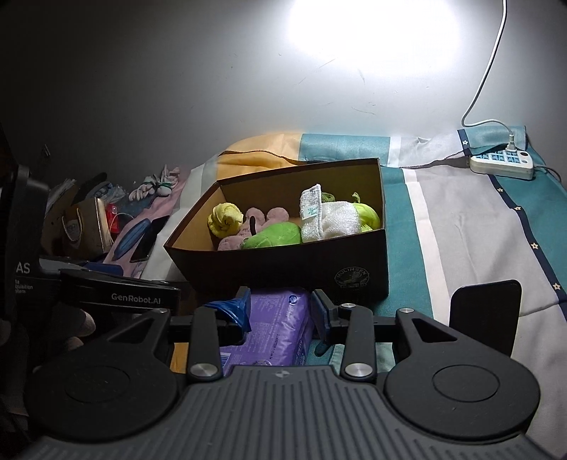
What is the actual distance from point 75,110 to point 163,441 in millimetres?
1398

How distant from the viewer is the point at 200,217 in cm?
47.5

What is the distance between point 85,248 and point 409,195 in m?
0.94

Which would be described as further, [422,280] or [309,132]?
[309,132]

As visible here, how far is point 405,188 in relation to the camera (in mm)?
503

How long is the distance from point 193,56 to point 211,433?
84.4 centimetres

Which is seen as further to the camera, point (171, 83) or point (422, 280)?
point (171, 83)

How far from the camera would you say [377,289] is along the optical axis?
1.057ft

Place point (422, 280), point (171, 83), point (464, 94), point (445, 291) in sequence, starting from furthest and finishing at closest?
point (171, 83)
point (464, 94)
point (422, 280)
point (445, 291)

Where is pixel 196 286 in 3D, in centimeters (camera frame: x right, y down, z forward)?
(-14.8, 9.9, 42.8)

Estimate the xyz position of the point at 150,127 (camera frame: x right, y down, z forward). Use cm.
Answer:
(-48.1, -36.8, 82.0)

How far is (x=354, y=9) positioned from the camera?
451 millimetres

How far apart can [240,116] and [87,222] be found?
59.9 cm

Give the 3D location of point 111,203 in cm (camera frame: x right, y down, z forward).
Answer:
(-65.5, -9.6, 85.6)

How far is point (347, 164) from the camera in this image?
443 mm

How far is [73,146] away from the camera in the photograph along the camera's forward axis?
100.3 centimetres

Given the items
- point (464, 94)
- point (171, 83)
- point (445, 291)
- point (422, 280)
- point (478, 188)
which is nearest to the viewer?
point (445, 291)

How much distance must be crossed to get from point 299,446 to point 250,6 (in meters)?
0.78

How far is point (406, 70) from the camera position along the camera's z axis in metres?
0.51

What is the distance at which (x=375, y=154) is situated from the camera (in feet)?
1.99

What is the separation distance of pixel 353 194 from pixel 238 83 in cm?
47.9

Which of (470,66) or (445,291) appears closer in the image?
(445,291)

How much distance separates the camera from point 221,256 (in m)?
0.33
